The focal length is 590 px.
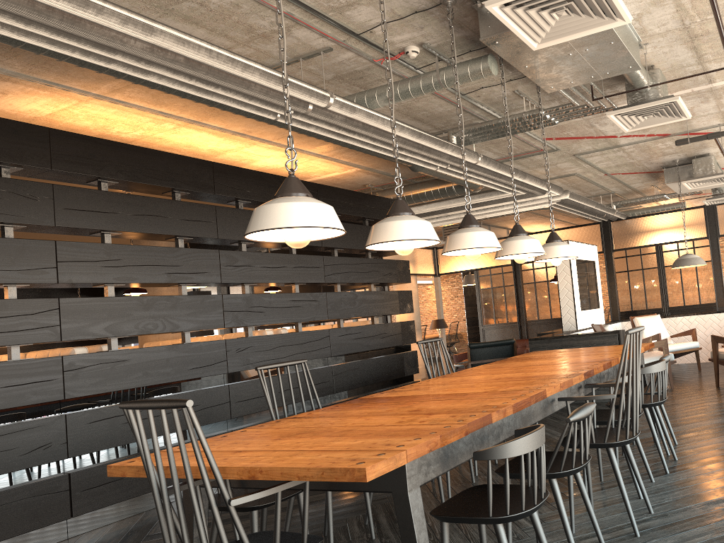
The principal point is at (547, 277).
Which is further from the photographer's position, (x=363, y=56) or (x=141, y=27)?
(x=363, y=56)

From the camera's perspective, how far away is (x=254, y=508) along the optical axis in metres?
2.54

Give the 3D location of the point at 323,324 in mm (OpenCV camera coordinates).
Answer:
(-5861, 1218, 15325)

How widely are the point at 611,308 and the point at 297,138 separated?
22.6ft

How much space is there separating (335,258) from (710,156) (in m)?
5.13

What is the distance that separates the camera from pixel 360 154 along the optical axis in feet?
21.5

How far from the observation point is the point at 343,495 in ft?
13.8

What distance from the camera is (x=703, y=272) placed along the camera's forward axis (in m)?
11.6

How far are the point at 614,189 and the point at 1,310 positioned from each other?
819 centimetres

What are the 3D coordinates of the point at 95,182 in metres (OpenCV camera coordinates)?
(-3.35, -0.70, 4.34)

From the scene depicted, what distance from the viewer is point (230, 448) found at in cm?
215

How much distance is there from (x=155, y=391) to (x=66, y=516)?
0.97 m

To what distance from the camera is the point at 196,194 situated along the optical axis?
501cm

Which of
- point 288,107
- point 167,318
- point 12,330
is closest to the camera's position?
point 288,107

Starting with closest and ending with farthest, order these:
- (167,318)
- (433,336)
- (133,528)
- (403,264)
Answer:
(133,528)
(167,318)
(403,264)
(433,336)

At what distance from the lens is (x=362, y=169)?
7192 mm

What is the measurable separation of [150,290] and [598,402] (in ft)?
18.4

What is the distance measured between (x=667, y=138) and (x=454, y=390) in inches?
199

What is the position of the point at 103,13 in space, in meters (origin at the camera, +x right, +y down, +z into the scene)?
(-2.03, -1.20, 2.68)

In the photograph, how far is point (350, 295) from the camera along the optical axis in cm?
650

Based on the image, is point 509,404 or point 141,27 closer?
point 509,404

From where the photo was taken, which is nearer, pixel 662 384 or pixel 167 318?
pixel 662 384

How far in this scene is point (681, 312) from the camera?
11.8m
